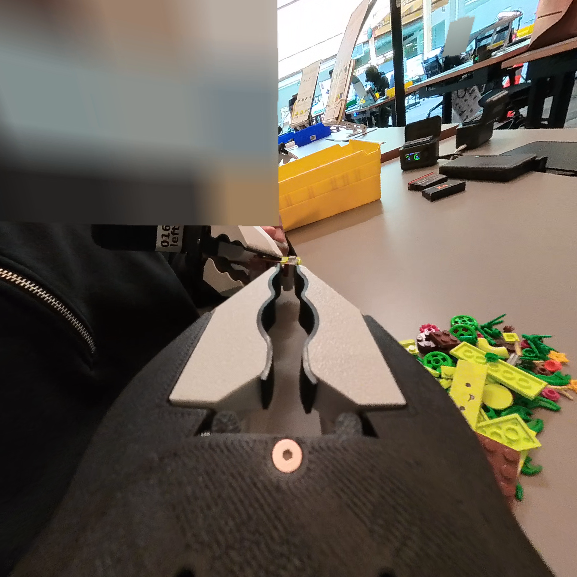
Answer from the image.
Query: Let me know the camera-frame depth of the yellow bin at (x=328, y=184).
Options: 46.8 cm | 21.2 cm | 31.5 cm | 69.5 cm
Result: 46.8 cm
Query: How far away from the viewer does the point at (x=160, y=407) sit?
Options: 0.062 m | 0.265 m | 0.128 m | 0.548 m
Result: 0.062 m
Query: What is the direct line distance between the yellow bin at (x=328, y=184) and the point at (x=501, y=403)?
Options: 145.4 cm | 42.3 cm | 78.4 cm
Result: 42.3 cm
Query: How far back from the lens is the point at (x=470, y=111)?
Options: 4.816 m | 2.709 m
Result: 2.709 m
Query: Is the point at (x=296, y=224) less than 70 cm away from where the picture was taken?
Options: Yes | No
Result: Yes
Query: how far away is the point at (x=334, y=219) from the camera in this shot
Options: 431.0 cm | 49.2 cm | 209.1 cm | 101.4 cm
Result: 49.2 cm
